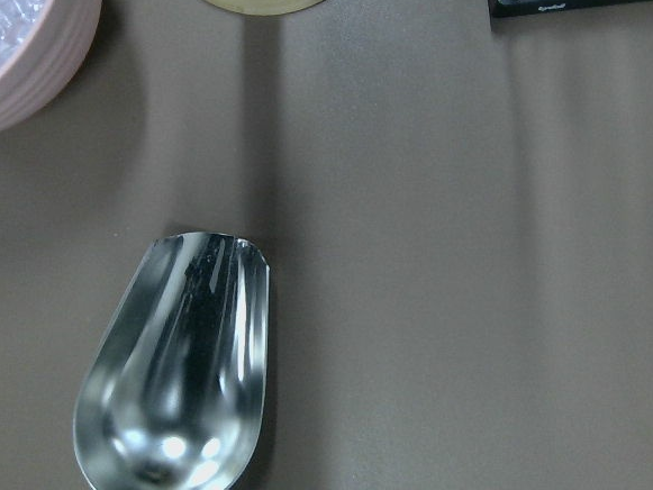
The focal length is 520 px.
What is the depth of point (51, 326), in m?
0.317
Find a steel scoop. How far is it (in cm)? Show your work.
Position in the image: (169, 406)
Edges: (95, 359), (265, 365)
Size in pixels = sqrt((265 - 95)^2 + (365 - 359)^2) = 170 px
Actual size ≈ 9.2 cm
Depth = focal length * actual size / size in pixels = 520 * 9.2 / 170 = 28.1 cm
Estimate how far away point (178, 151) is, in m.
0.321
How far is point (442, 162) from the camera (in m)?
0.312
